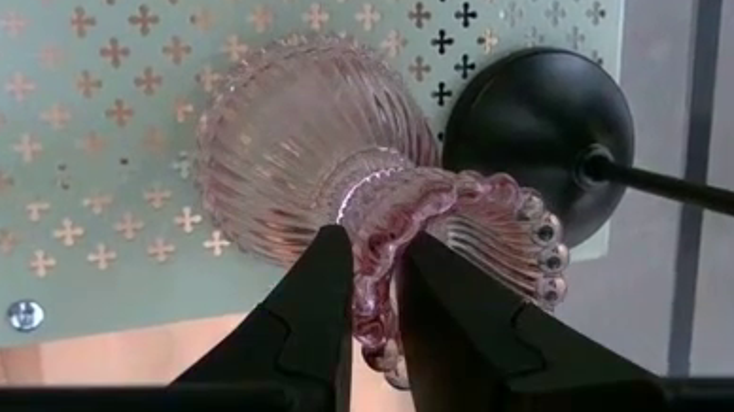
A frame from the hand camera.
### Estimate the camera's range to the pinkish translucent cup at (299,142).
roughly 160 mm

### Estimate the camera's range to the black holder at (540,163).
roughly 199 mm

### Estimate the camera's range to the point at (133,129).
roughly 165 mm

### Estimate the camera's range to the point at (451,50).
roughly 194 mm

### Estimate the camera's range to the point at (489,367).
roughly 65 mm

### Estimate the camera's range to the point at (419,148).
roughly 165 mm

